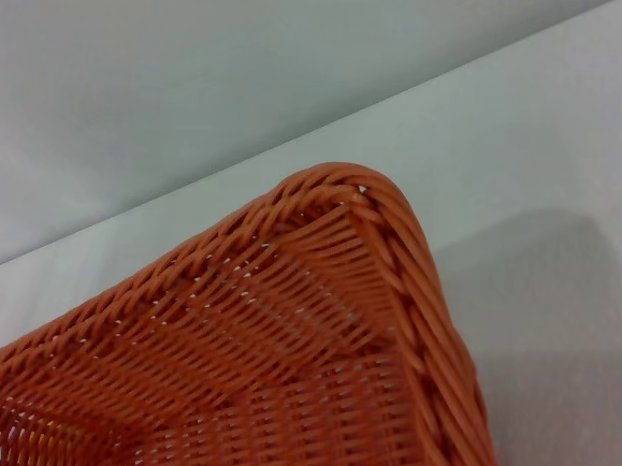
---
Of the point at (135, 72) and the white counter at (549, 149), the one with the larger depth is the point at (135, 72).
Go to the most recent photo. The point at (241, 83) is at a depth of 467 millimeters.
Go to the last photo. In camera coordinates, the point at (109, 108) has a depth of 507 millimeters.
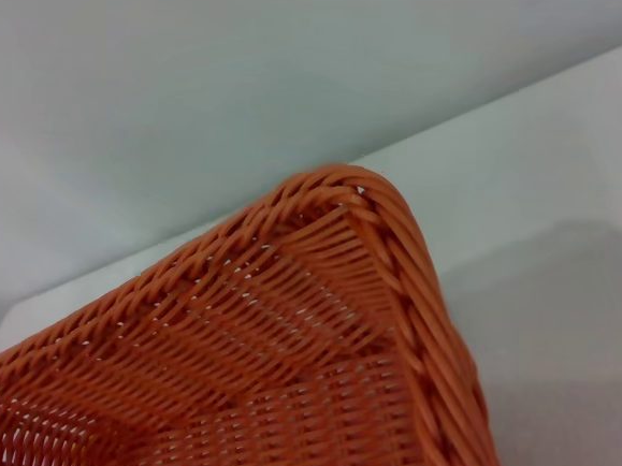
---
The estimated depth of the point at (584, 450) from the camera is 267 millimeters.
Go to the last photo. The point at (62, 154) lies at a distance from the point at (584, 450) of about 459 millimeters.
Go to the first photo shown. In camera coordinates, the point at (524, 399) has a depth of 293 millimeters.
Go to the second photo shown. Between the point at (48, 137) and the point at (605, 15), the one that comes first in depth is the point at (605, 15).
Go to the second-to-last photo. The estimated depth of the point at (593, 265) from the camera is 304 millimeters.
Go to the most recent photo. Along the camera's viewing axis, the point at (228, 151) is 527 millimeters out.
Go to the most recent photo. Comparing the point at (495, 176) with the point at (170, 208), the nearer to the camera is the point at (495, 176).
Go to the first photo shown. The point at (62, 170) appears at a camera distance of 588 millimeters.
